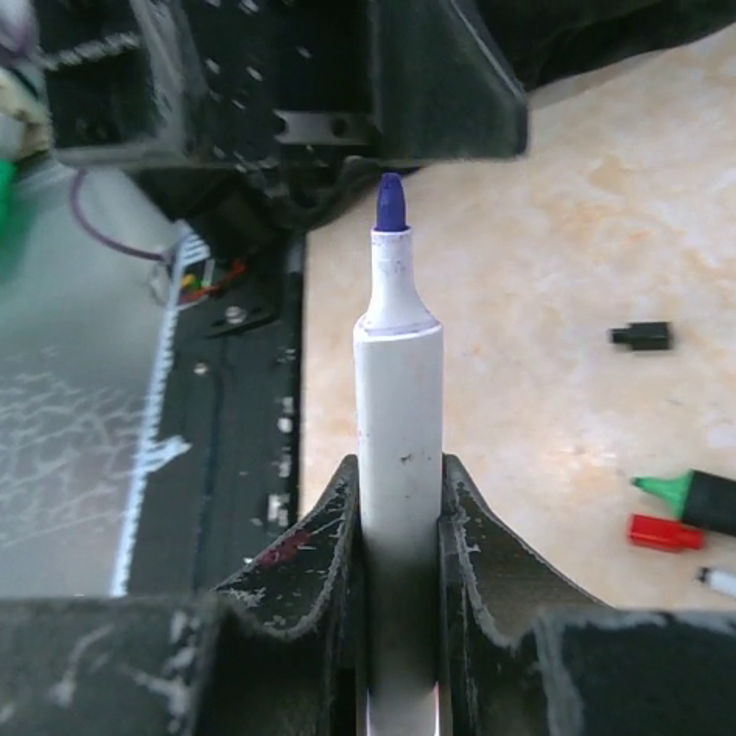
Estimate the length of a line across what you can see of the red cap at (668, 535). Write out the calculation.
True size ≈ 3.4 cm
Edges: (628, 529), (703, 541)
Size in pixels = √((703 - 628)² + (541 - 529)²) = 76 px
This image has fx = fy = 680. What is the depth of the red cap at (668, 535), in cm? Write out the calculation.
Distance = focal length · true size / size in pixels = 680 · 3.4 / 76 = 30.4 cm
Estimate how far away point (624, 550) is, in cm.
33.2
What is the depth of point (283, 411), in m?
0.466
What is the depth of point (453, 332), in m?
0.450
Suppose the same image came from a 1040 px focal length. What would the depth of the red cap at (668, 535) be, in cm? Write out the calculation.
Distance = focal length · true size / size in pixels = 1040 · 3.4 / 76 = 46.5 cm
